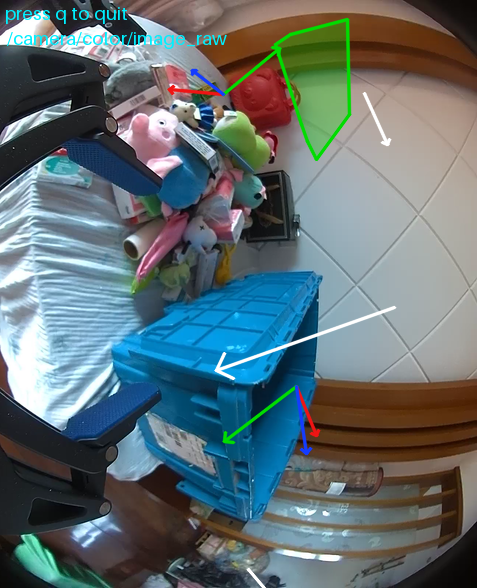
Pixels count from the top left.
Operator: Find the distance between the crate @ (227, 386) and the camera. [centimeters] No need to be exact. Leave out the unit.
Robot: 20
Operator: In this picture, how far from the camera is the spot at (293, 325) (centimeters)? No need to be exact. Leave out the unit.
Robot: 31
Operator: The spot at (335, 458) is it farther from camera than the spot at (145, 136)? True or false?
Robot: true
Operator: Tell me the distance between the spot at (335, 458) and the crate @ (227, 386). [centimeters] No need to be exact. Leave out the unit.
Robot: 117
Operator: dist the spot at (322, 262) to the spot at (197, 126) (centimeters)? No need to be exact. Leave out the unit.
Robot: 72
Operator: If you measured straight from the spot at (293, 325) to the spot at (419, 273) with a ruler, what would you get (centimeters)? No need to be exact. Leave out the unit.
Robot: 79
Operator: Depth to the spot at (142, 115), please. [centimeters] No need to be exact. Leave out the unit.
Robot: 26
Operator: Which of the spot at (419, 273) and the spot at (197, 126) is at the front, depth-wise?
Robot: spot at (197, 126)
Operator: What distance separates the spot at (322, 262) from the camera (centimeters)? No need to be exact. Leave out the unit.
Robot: 88
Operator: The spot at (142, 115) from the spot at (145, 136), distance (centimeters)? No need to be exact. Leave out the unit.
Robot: 4
